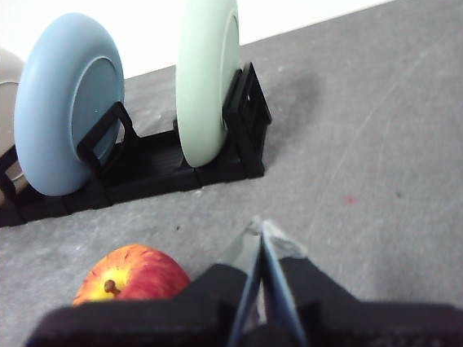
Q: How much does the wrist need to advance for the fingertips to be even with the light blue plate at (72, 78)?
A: Approx. 23.4 cm.
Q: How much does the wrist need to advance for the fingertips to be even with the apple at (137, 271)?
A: Approx. 6.4 cm.
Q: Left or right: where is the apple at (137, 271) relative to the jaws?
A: Left.
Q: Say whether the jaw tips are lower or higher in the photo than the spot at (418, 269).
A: Higher.
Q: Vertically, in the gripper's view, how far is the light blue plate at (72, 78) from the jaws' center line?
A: Up 1.7 cm.
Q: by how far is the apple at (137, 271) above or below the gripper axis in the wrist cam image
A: Down 6.9 cm.
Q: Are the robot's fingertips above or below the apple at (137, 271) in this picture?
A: Above.
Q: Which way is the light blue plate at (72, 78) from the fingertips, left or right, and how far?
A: Left 17.7 cm.
